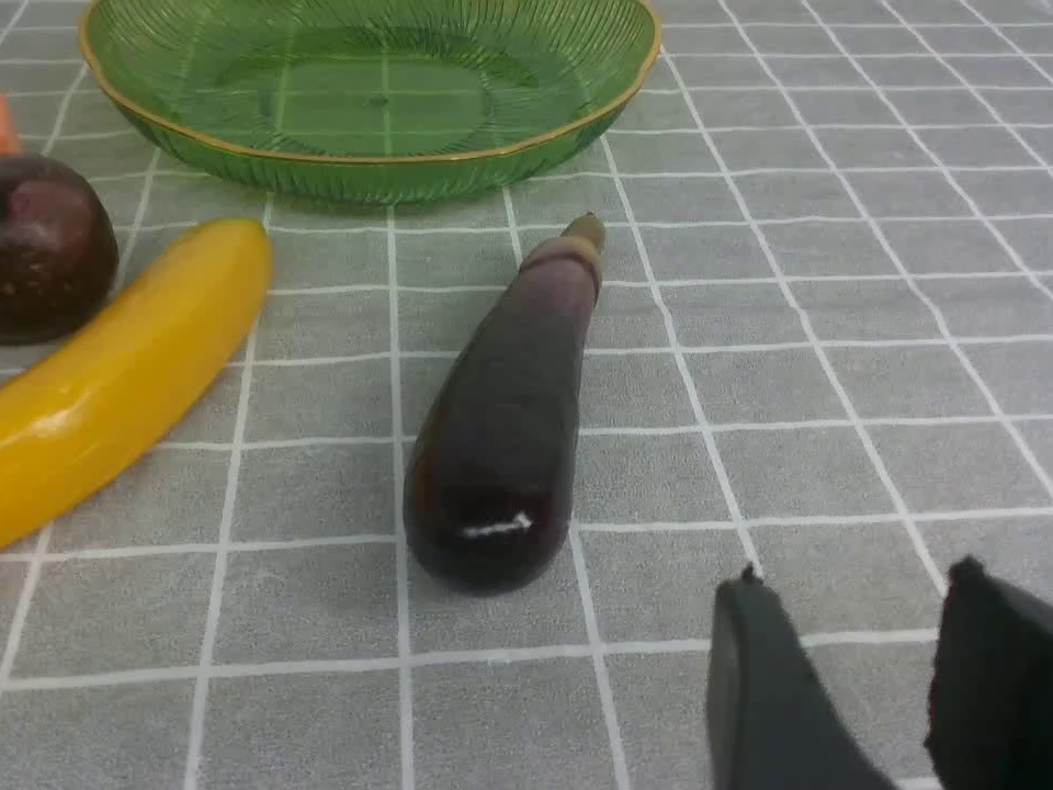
How much jaw opening does the eggplant seen at column 487, row 508 require? A rough figure will do.
=> about 37 millimetres
Is it the eggplant seen at column 487, row 508 or the basket seen at column 380, row 102 that's farther from the camera?
=> the basket
